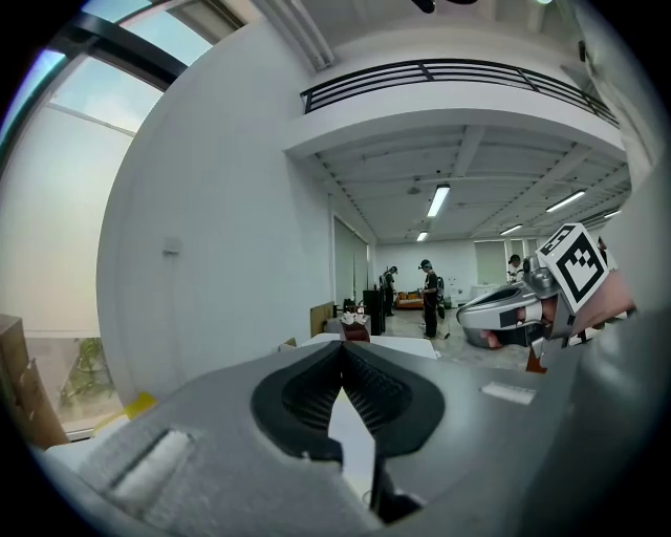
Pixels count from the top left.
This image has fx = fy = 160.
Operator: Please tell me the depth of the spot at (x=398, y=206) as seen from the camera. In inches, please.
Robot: Around 127.3 in.
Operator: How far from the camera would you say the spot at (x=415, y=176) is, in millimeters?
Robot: Approximately 2172 mm.
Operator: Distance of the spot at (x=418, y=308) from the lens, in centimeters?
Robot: Looks like 500.7 cm.
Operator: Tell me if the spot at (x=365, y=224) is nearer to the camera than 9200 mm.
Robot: yes
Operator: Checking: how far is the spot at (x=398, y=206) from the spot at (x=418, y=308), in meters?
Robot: Roughly 3.636 m.
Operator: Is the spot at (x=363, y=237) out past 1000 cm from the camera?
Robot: no
